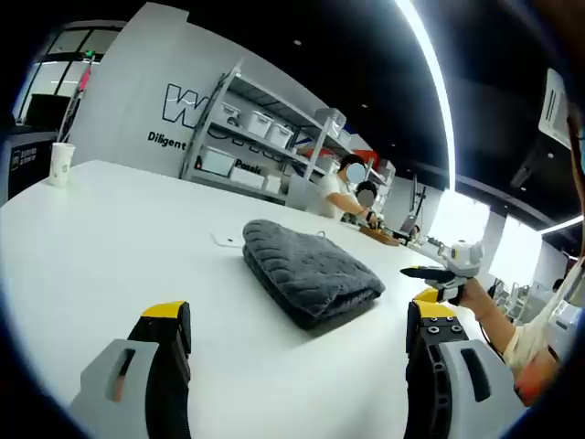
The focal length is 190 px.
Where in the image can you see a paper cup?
(62, 165)

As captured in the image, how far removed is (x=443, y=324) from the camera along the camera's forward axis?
0.229 ft

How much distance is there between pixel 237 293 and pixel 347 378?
0.15 metres

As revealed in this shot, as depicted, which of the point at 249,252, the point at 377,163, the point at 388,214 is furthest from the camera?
the point at 388,214

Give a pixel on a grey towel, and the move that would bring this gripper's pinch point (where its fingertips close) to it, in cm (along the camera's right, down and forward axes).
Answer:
(311, 270), offset (2.0, 1.0, 9.9)

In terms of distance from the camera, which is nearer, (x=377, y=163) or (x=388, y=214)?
(x=377, y=163)

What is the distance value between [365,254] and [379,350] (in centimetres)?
53.3

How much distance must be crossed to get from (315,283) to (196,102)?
2.63 m

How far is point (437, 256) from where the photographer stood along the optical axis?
2.58 metres

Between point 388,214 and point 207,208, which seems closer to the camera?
point 207,208

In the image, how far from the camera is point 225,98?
6.785ft

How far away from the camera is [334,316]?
0.23m

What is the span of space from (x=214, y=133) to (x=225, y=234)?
2379 millimetres

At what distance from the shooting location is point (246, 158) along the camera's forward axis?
2.68 meters

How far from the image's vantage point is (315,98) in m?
2.98

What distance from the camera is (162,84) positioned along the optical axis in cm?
147.0

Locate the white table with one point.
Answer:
(118,238)

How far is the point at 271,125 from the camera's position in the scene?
6.962ft

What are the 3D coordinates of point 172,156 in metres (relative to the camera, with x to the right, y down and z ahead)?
(-1.546, -0.775, 1.970)

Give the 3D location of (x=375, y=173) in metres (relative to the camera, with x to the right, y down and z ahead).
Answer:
(1.772, -1.023, 4.010)
